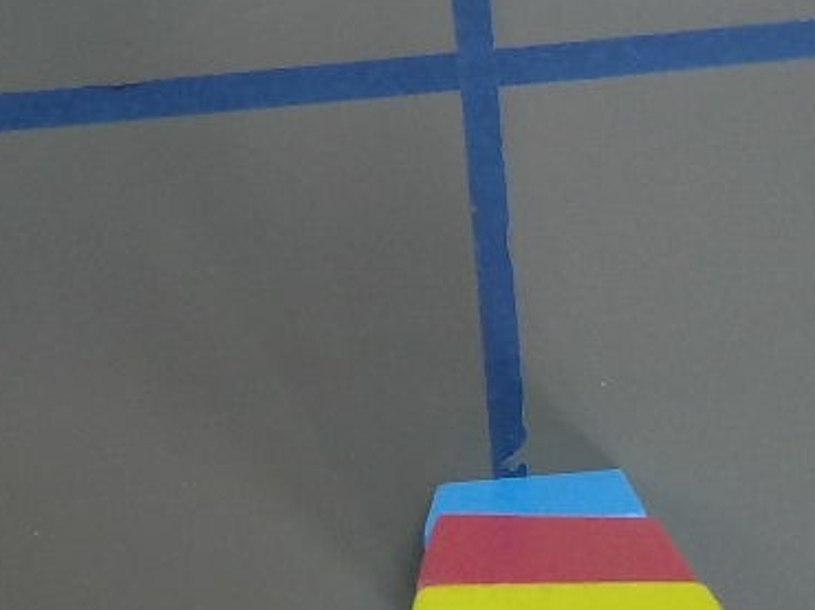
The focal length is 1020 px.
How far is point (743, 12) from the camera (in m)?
0.263
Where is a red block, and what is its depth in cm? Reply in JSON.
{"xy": [479, 549], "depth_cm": 19.3}
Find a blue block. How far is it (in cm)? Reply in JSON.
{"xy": [580, 492], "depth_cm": 24.7}
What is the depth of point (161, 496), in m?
0.273
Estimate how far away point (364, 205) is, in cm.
26.8
